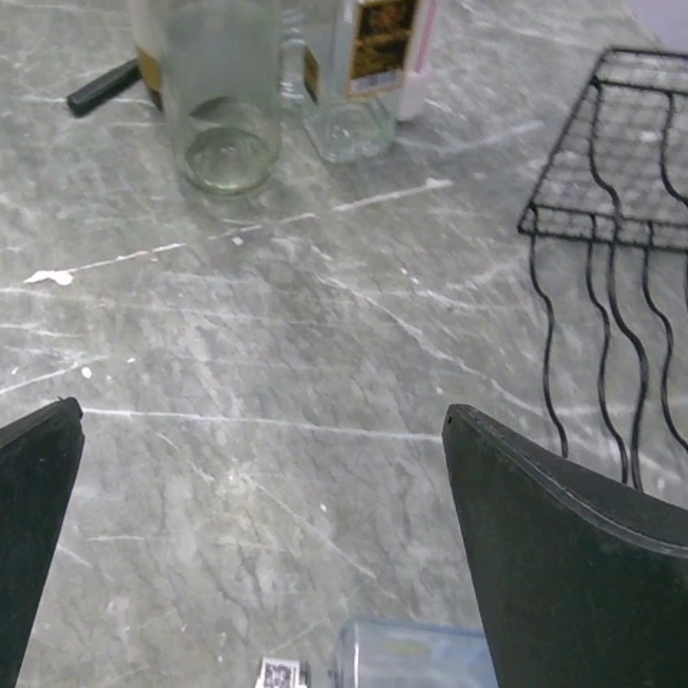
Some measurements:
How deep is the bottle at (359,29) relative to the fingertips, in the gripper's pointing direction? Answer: 32.5 centimeters
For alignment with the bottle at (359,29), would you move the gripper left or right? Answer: right
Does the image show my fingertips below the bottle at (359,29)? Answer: yes
